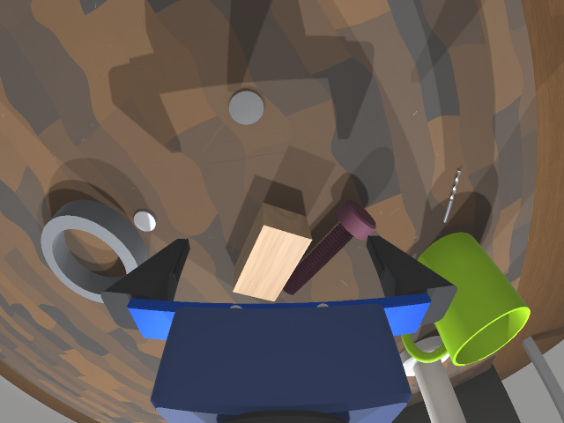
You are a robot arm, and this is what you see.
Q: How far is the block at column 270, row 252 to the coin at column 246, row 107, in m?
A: 0.100 meters.
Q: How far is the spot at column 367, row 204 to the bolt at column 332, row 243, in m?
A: 0.043 meters.
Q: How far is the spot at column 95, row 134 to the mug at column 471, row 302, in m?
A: 0.313 meters.
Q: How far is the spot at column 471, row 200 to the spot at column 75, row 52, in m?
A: 0.342 meters.
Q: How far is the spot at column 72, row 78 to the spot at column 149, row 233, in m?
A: 0.138 meters.
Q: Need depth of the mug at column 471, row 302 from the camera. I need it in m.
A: 0.191 meters.
